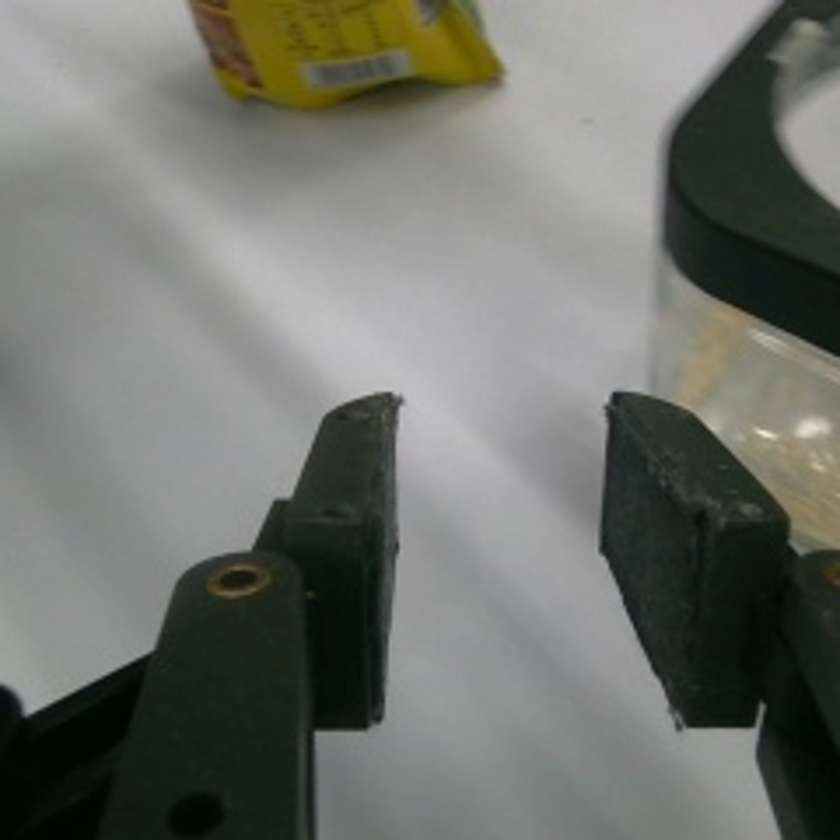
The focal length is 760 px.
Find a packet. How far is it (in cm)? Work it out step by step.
Location: (302, 54)
Edge pixels: (211, 54), (491, 54)
Span in the image = 491 - 211 = 280 px
Real span ≈ 8.8 cm
Depth = focal length × real span / span in the image = 760 × 8.8 / 280 = 23.9 cm
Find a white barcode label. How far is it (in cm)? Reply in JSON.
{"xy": [390, 64], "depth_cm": 22.7}
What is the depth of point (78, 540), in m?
0.192
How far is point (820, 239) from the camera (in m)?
0.094
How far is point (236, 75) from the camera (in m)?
0.244
